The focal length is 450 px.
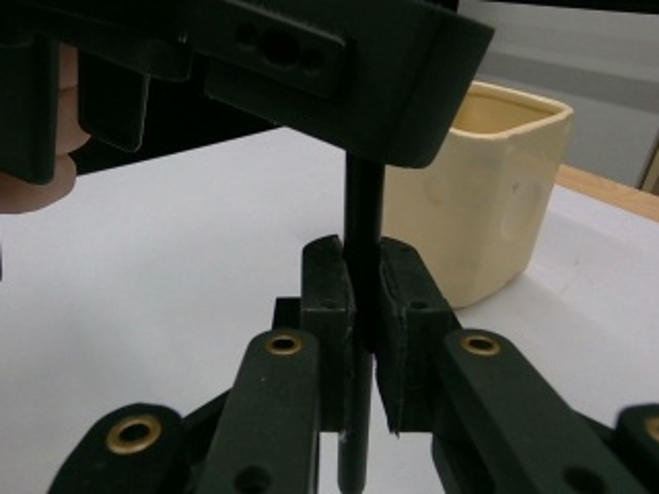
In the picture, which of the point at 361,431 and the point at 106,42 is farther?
the point at 361,431

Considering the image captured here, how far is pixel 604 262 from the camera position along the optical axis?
30.6 centimetres

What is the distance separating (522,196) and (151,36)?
0.208 meters

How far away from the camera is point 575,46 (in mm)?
1278

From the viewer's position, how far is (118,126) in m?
0.125

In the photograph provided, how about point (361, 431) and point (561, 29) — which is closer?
point (361, 431)

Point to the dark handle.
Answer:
[361,221]

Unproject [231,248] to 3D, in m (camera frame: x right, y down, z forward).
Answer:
(-0.072, 0.001, 0.325)

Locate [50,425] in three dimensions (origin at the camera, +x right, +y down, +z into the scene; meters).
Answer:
(-0.129, 0.083, 0.202)

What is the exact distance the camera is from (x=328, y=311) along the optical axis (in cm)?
7.2

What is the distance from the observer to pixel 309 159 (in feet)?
1.507

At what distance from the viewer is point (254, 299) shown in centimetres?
27.7

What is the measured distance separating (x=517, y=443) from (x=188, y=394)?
197 mm

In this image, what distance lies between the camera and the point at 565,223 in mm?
349

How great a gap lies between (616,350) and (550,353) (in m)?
0.035

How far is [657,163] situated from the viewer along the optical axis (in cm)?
125.2

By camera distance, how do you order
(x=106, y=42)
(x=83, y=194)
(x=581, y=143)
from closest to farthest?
(x=106, y=42)
(x=83, y=194)
(x=581, y=143)

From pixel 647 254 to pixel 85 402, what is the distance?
36.1cm
